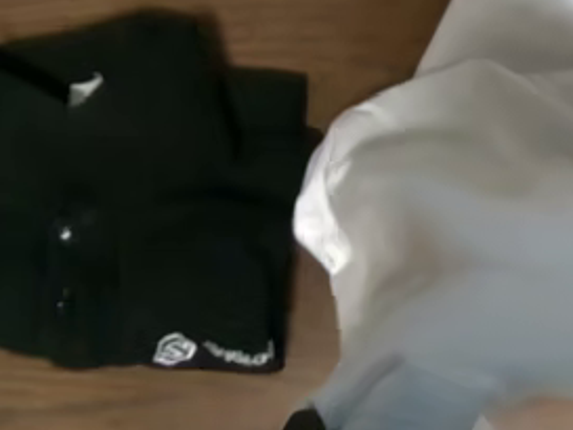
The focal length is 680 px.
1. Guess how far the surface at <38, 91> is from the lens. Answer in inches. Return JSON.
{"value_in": 16.6}
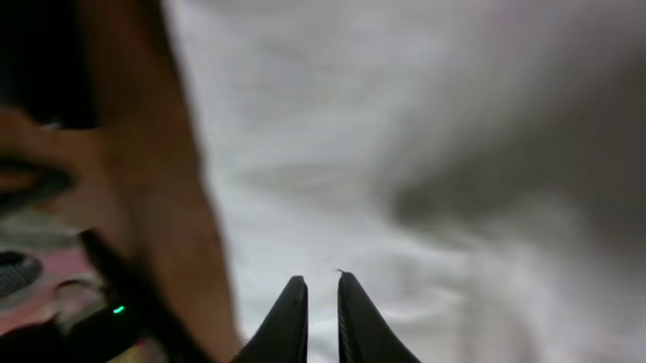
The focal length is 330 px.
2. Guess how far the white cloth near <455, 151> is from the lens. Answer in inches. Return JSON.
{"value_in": 4.7}
